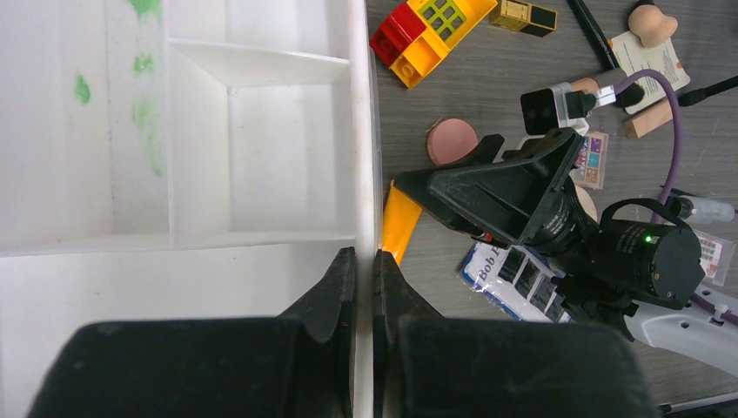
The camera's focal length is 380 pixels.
[INFO] pixel column 97, row 204 camera distance: 21.4 cm.
[INFO] pixel column 403, row 252/pixel column 321, row 45 closer to camera: Pixel column 321, row 45.
[INFO] nearest to cam (pixel column 466, row 101|pixel column 77, row 225): Pixel column 77, row 225.
[INFO] real distance pixel column 321, row 45 to pixel column 466, row 101: 29.0 cm.
[INFO] viewer distance to pixel column 316, row 178: 19.4 cm.
[INFO] camera-to-pixel column 426, row 313 distance: 8.3 cm.
